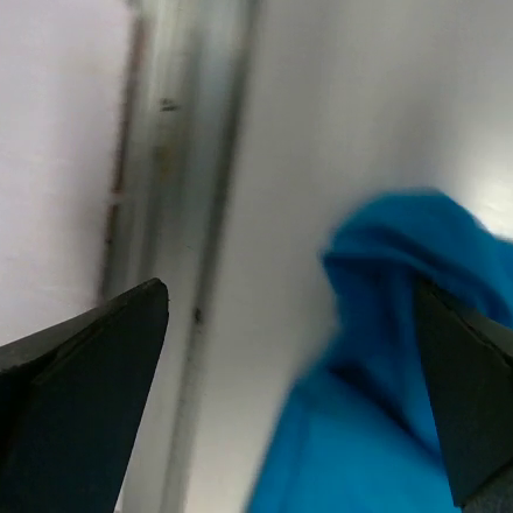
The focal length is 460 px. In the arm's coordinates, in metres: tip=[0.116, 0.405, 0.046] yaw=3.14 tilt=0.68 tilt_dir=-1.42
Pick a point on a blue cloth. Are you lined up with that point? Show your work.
Blue cloth: at (353, 448)
Spot straight below the gripper: (301, 267)
Gap right in the picture ≈ 0.022 m
Gap up in the picture ≈ -0.071 m
Picture right, in the arm's axes = (cos(yaw), sin(yaw)) = (cos(3.14), sin(3.14)) = (-1.000, 0.002)
Picture up, in the arm's axes = (-sin(yaw), cos(yaw)) = (-0.002, -1.000)
Move = gap right · picture right + gap up · picture up = 0.022 · (-1.000, 0.002) + (-0.071) · (-0.002, -1.000) = (-0.022, 0.071) m
Target = tip + move = (0.116, 0.405) + (-0.022, 0.071) = (0.094, 0.476) m
Distance to move = √((-0.022)² + 0.071²) = 0.074 m
Lined up (within 0.02 m)? 0.074 ≥ 0.02, so no
